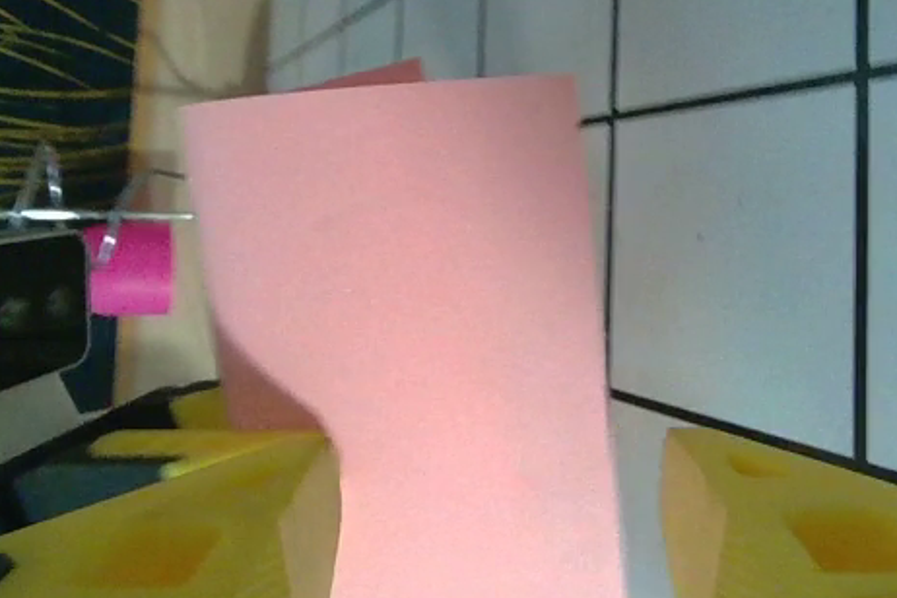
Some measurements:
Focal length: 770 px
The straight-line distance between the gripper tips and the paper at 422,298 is 0.110 metres.
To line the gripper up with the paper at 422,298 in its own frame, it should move 0.017 metres to the left and 0.043 metres down.
